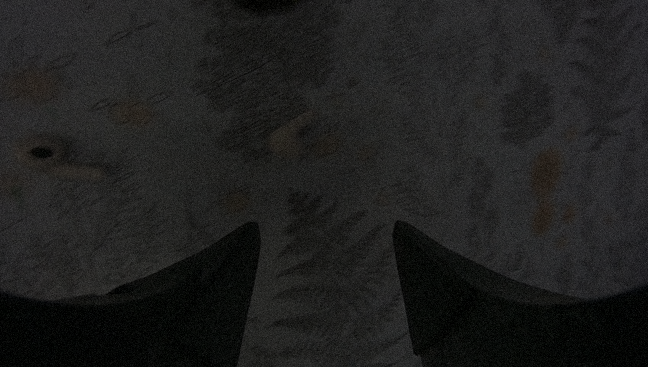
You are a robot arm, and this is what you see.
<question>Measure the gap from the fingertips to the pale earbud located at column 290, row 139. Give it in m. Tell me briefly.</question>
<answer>Close to 0.056m.</answer>
